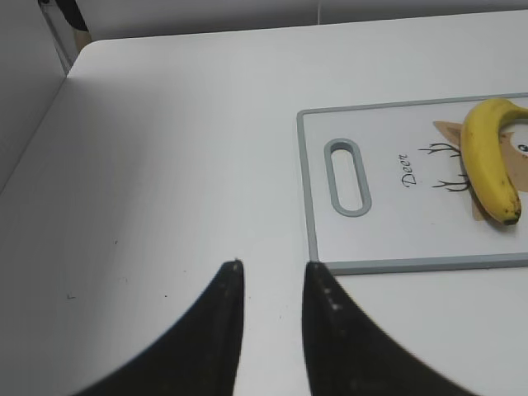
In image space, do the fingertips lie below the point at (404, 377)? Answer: no
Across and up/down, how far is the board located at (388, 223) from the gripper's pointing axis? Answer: 11.5 centimeters right and 10.2 centimeters down
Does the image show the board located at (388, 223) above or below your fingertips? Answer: above
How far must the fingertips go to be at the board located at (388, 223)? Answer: approximately 30.0 centimeters
